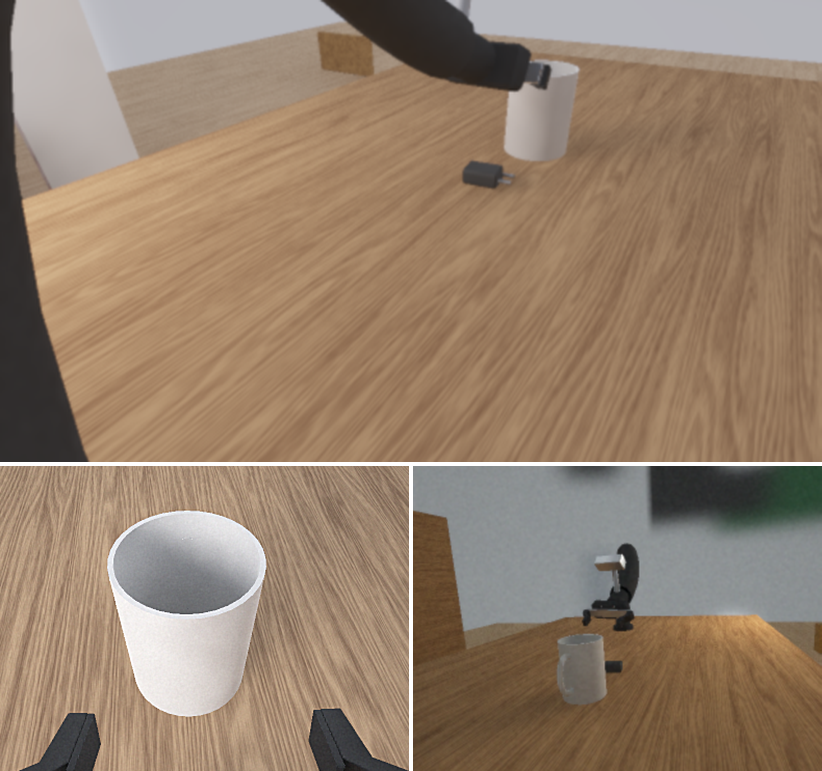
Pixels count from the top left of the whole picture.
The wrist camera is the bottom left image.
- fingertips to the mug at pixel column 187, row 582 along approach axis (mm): 156
